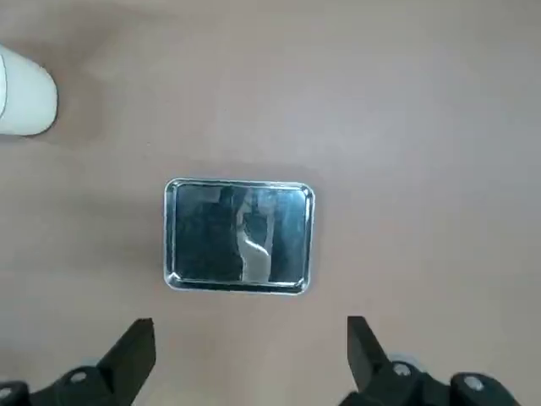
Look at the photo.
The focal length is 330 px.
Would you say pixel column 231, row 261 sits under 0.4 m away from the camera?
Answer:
No
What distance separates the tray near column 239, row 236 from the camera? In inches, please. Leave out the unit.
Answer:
23.4
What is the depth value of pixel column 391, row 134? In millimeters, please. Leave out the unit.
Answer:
581
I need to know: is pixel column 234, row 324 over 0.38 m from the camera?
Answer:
Yes
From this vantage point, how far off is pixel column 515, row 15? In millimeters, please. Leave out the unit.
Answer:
557
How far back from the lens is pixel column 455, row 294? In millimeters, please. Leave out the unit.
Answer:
611
